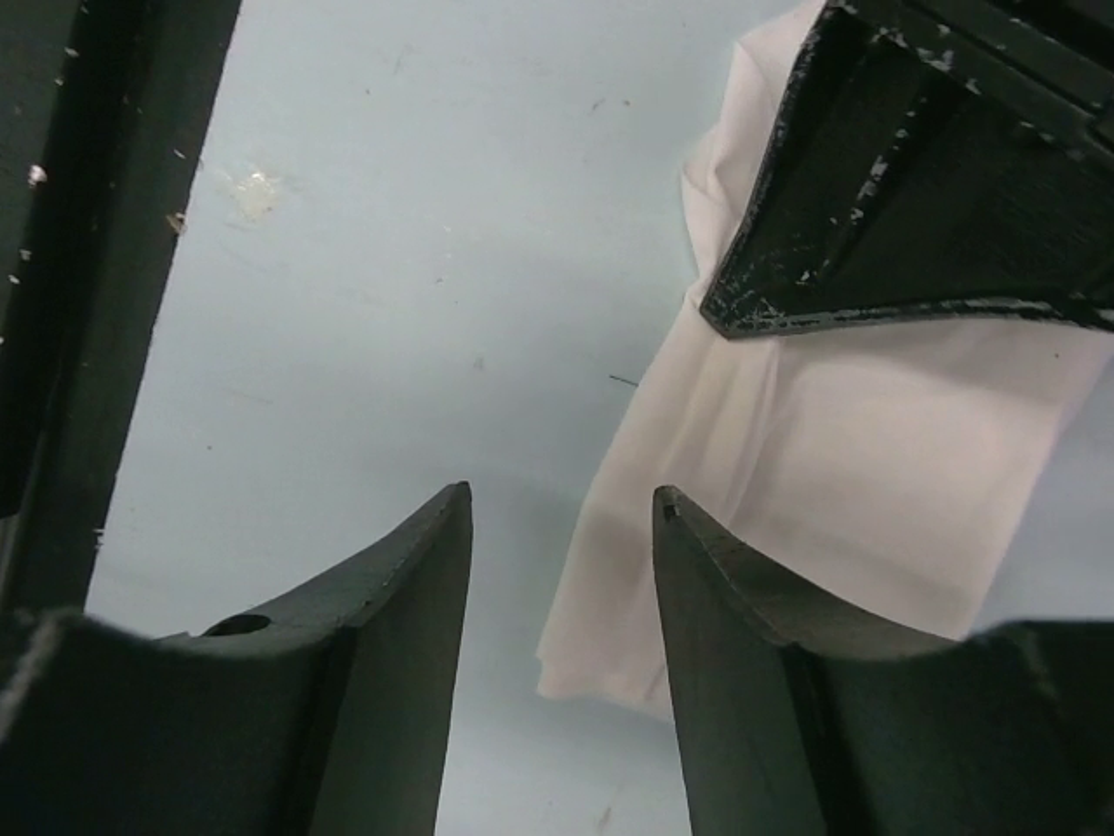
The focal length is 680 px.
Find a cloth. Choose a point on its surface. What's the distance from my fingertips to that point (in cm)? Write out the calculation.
Where the fingertips would meet: at (559, 499), depth ~ 14.9 cm
Cloth: at (876, 457), depth ~ 19.2 cm
Forward = object depth - fingertip depth = 19.2 - 14.9 = 4.3 cm
Right of the fingertips ~ 8.9 cm
Down from the fingertips ~ -0.7 cm
Straight-line distance = sqrt(forward**2 + right**2 + down**2) = sqrt(4.3**2 + 8.9**2 + (-0.7)**2) = 9.9 cm
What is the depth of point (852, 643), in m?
0.066
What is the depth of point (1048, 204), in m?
0.106
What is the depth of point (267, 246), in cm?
17.9
